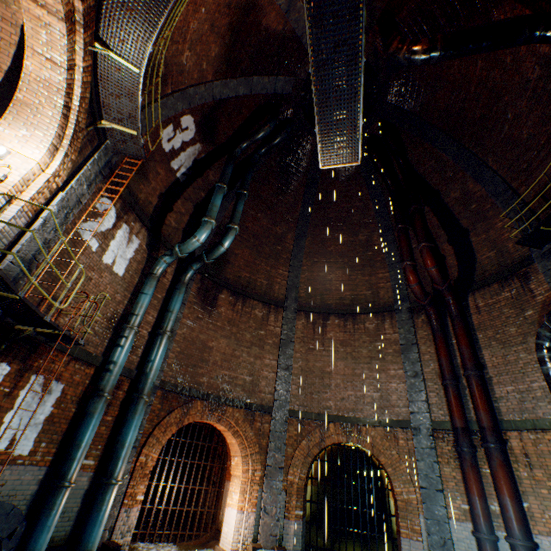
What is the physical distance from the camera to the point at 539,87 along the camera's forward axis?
28.4 feet

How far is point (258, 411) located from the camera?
11.4 meters

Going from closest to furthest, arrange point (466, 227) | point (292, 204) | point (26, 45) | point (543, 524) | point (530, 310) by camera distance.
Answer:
1. point (26, 45)
2. point (543, 524)
3. point (530, 310)
4. point (466, 227)
5. point (292, 204)

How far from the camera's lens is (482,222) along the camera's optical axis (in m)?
11.5

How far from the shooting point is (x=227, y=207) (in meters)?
13.9

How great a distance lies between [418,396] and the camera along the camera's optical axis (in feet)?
35.0

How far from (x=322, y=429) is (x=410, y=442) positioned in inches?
128

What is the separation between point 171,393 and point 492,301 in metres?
12.4

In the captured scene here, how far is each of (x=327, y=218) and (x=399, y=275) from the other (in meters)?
4.99

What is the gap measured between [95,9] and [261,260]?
10987 millimetres

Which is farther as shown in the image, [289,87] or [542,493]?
[289,87]

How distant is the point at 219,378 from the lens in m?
11.4

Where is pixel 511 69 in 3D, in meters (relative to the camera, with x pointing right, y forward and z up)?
(7.76, 9.05, 6.77)

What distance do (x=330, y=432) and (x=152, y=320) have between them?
826cm

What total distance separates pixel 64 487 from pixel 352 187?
52.8 ft

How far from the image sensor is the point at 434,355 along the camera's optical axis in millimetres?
11250

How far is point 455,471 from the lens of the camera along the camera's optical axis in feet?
29.9

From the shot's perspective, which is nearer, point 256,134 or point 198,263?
point 198,263

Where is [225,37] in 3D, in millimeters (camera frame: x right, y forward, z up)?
(-1785, 9766, 8438)

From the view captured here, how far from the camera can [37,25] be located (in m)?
5.07

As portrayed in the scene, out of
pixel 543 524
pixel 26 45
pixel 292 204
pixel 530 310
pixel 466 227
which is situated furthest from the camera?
pixel 292 204

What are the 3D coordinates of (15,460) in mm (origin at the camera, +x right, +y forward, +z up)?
(-5775, 6109, -4095)

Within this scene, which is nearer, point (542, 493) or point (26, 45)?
point (26, 45)
